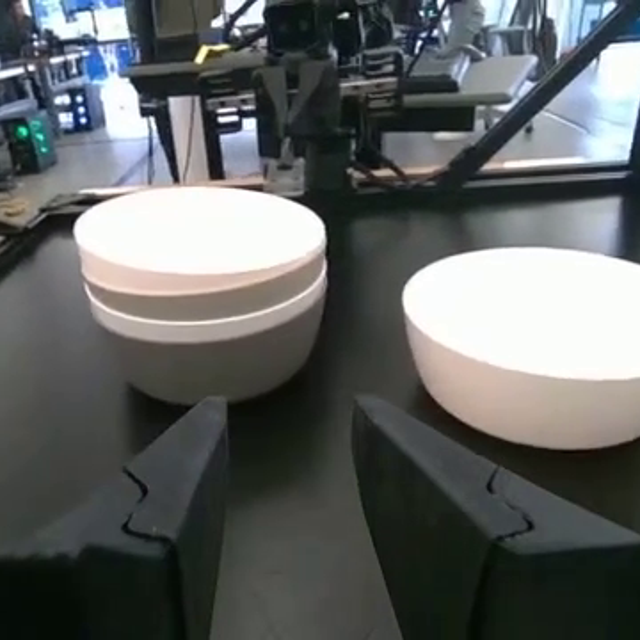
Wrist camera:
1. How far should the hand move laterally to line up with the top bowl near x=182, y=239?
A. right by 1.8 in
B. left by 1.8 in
B
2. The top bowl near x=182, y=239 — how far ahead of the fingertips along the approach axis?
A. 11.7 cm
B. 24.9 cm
B
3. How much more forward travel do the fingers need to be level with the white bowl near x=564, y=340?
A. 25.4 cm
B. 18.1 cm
A
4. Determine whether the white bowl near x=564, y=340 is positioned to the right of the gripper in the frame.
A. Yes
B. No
A
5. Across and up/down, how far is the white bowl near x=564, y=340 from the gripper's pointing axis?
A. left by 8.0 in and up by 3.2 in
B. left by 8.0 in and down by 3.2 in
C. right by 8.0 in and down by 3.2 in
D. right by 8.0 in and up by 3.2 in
C
